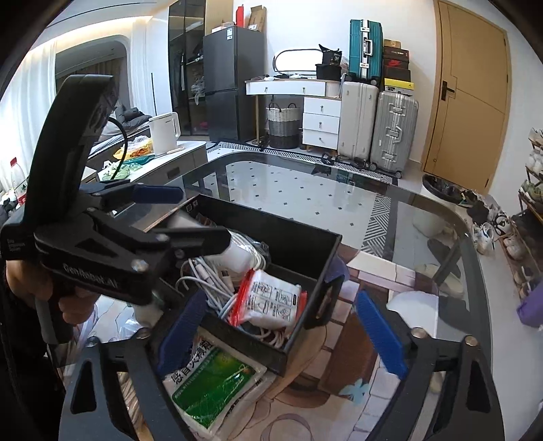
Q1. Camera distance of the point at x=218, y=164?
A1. Roughly 55.6 cm.

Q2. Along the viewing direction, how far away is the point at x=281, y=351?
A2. 10.6 cm from the camera.

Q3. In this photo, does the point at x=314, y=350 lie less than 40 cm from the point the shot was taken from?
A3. yes

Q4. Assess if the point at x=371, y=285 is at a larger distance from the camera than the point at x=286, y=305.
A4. yes

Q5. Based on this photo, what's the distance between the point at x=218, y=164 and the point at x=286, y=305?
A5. Looks like 50.0 cm.

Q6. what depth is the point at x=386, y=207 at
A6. Roughly 39.8 cm from the viewpoint.

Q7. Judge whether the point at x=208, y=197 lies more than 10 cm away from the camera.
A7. yes

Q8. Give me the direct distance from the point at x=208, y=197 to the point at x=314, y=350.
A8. Just about 20.1 cm.

